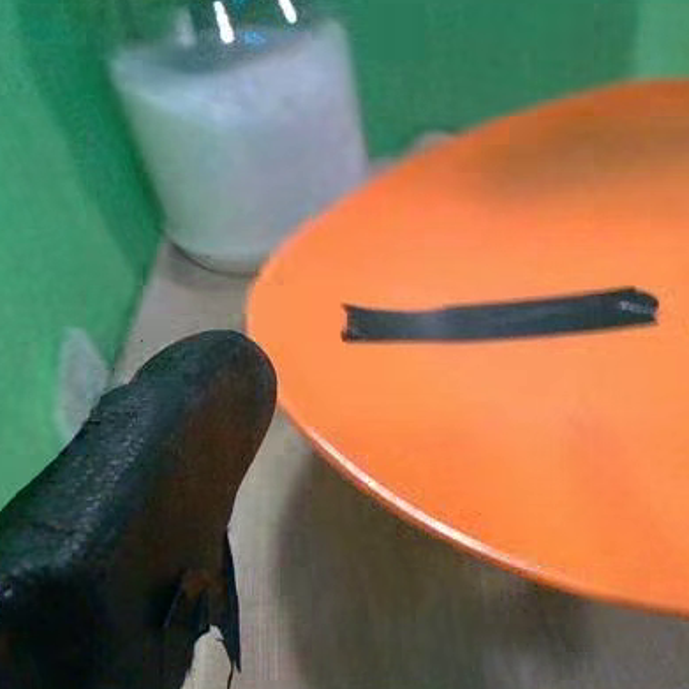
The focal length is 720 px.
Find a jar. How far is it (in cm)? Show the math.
Pixel: (226, 53)
Edges: (118, 94), (345, 38)
Size in pixels = sqrt((345 - 118)^2 + (94 - 38)^2) = 234 px
True size ≈ 10.1 cm
Distance = focal length * true size / size in pixels = 720 * 10.1 / 234 = 31.1 cm
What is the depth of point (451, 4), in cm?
38.5
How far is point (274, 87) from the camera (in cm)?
29.9
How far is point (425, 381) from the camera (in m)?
0.203
